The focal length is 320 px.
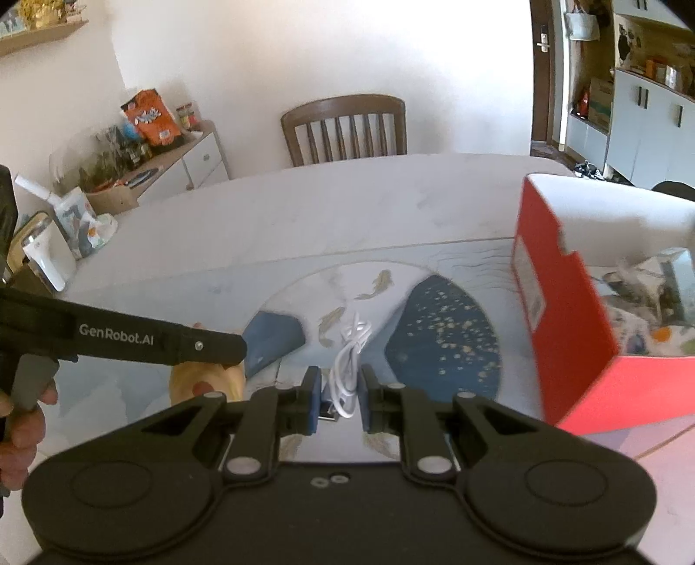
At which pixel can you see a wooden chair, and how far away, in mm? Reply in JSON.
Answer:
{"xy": [345, 106], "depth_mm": 1021}

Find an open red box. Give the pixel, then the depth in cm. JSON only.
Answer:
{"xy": [560, 313], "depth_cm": 19.5}

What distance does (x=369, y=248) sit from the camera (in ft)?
1.280

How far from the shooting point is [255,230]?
0.467 meters

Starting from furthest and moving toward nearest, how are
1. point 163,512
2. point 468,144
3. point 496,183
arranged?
point 468,144 > point 496,183 > point 163,512

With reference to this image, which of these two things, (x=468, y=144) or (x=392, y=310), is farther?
(x=468, y=144)

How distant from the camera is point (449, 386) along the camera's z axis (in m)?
0.245

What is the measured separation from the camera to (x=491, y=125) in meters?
1.067

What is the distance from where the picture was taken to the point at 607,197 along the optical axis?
0.241 meters

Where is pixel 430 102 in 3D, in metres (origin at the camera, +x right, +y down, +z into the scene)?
(0.340, -0.737, 1.034)

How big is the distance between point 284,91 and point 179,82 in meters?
0.444

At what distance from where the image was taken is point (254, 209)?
1.702ft

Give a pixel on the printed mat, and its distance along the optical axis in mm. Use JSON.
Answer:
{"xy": [443, 330], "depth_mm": 286}

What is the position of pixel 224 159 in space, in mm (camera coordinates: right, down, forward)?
(-488, -578, 1212)

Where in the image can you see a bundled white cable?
[348, 370]

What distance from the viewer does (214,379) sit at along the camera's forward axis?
0.543 feet

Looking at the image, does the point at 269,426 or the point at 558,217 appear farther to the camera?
the point at 558,217

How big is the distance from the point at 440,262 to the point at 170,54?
1300mm

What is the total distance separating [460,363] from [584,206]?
0.213 metres

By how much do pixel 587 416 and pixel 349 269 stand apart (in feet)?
0.926

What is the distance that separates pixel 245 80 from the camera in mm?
982
